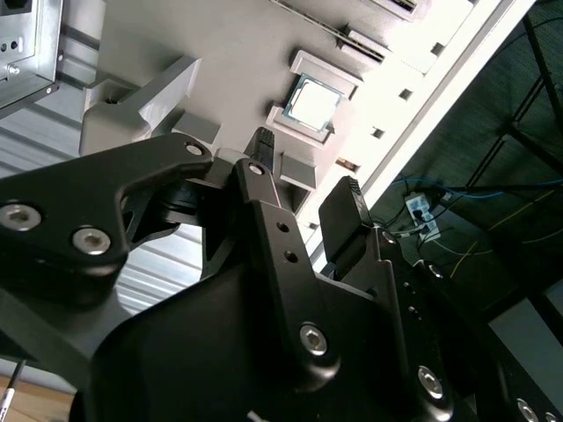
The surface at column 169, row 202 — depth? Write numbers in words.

Eleven centimetres.

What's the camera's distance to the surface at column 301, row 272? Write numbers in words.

Eight centimetres.

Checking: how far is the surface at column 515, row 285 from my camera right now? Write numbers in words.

One hundred fifty-five centimetres.

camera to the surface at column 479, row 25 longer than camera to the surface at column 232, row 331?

Yes.

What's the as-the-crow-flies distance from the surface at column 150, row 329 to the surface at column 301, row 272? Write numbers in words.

Four centimetres.

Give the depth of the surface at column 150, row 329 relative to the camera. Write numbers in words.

Six centimetres.

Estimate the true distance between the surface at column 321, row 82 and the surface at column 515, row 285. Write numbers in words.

One hundred seventy centimetres.

